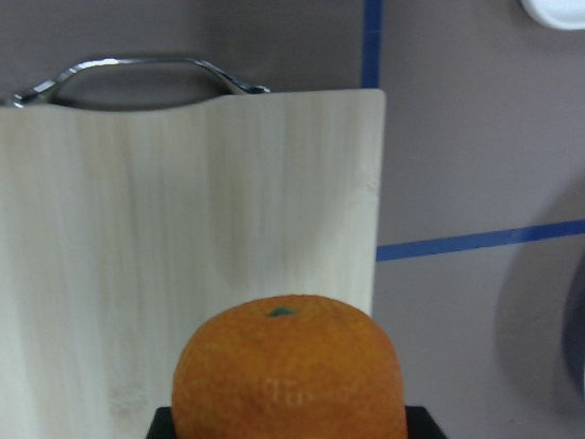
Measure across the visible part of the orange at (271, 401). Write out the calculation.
True size ~ 6.8 cm
Edge pixels: (172, 401), (402, 401)
Size in pixels = 402 - 172 = 230 px
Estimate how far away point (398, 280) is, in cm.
30.3
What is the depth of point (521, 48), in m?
0.275
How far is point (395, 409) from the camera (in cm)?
14.1
